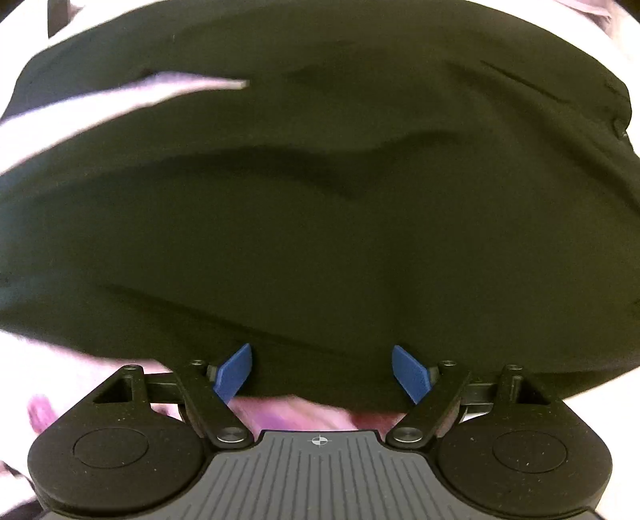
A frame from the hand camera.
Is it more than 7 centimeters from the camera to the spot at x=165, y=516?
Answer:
no
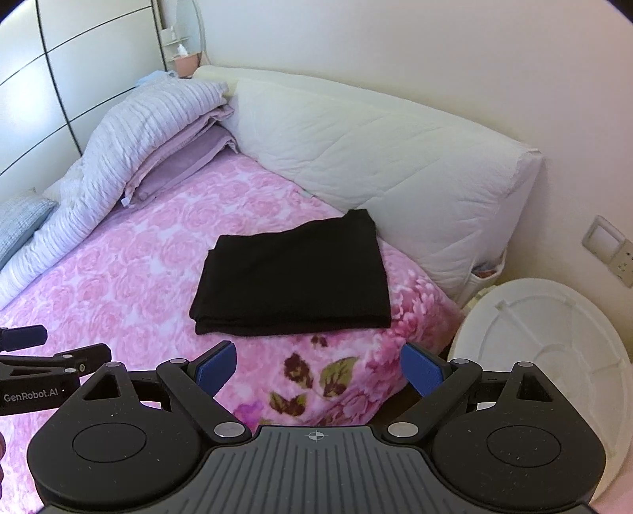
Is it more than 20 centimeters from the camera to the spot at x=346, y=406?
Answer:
yes
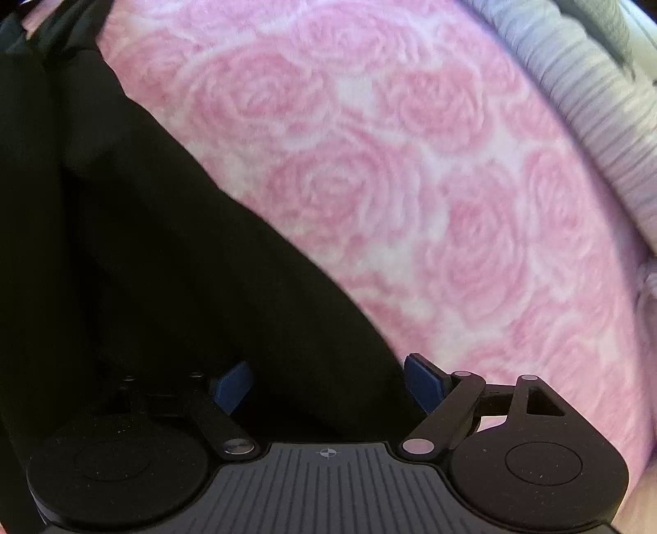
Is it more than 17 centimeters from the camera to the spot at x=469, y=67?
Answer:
yes
